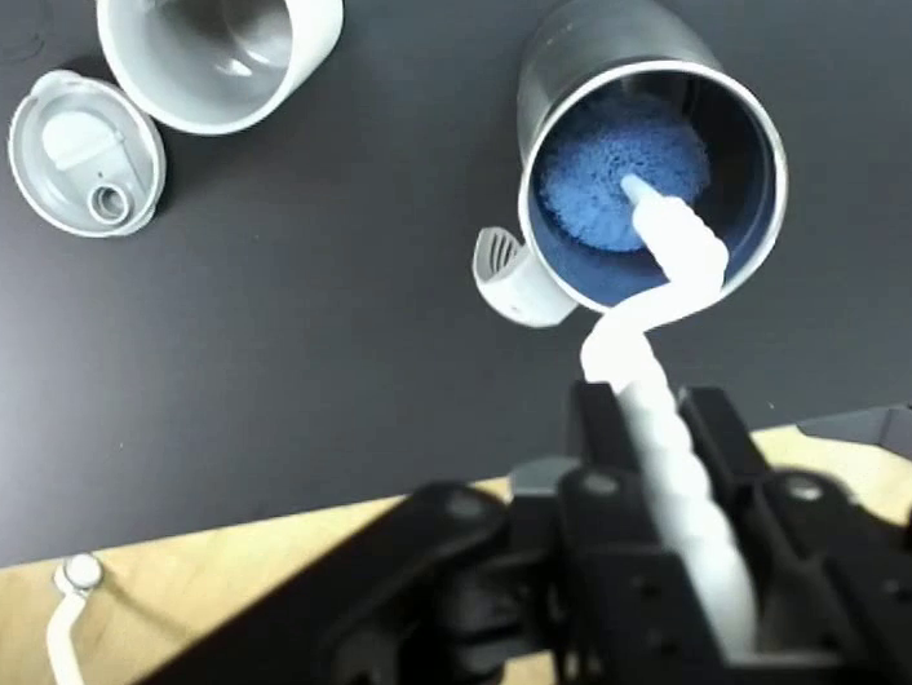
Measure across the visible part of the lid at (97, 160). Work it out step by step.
Actual span ≈ 9.0 cm
Edge pixels: (9, 131), (163, 183)
Span in the image = √((163 - 9)² + (183 - 131)²) = 163 px
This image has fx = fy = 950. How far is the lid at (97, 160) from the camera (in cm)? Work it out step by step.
Distance from the camera = focal length · actual span / span in the image = 950 · 9.0 / 163 = 52.5 cm
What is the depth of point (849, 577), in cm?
10.1
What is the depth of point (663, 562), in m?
0.103
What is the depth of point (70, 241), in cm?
57.3
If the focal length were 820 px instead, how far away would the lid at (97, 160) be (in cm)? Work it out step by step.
Distance from the camera = focal length · actual span / span in the image = 820 · 9.0 / 163 = 45.3 cm
